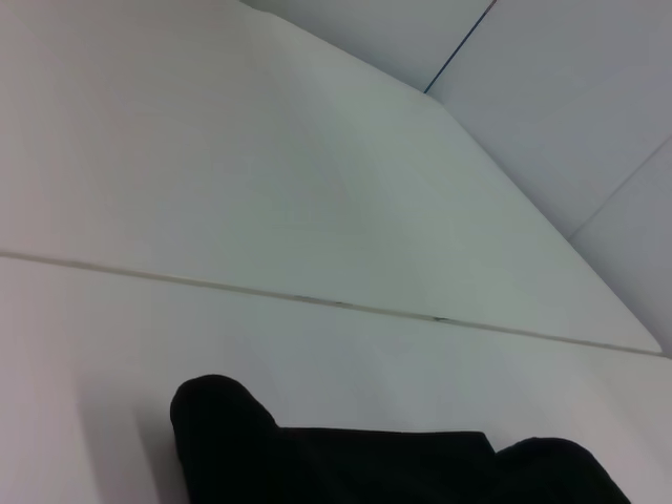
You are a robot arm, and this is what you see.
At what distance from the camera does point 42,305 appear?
11.2 inches
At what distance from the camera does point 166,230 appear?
14.9 inches
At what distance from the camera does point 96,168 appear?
15.0 inches
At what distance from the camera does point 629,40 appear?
36.0 inches
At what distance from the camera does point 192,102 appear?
20.8 inches
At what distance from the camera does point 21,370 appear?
10.0 inches
